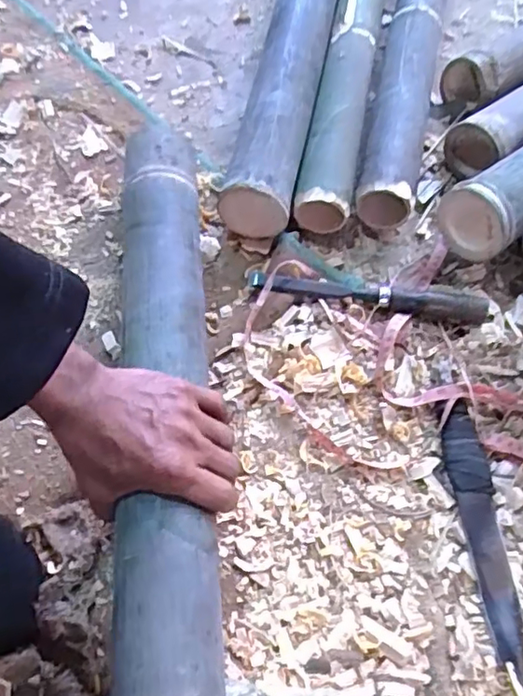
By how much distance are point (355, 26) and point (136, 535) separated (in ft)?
2.14

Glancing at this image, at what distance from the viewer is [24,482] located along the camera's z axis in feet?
1.73

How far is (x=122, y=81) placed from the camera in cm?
75.7

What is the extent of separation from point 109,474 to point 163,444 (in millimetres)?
47

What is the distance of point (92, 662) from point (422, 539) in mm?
294

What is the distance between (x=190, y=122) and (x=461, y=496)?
1.746ft

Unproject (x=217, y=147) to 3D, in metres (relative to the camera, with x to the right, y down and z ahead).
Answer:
(-0.053, -0.241, 0.722)

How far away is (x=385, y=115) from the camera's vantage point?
2.219ft

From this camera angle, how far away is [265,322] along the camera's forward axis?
613 millimetres

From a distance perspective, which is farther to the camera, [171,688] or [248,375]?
[248,375]

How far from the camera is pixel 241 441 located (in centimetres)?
55.5

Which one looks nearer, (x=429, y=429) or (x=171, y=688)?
(x=171, y=688)

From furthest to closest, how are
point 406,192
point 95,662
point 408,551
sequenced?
point 406,192 → point 408,551 → point 95,662

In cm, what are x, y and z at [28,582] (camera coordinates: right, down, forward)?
(-19.5, 19.7, 48.3)

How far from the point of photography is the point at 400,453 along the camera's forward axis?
557mm

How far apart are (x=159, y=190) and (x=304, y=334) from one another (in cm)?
20.2

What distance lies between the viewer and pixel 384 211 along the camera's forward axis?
25.60 inches

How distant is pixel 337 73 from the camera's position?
0.71 meters

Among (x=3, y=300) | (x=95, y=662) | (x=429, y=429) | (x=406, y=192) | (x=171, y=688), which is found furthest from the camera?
(x=406, y=192)

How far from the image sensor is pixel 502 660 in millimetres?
474

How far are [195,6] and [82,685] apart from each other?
82.2cm

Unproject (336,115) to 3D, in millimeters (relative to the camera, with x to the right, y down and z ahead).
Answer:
(82, -259, 675)

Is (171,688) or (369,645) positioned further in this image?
(369,645)
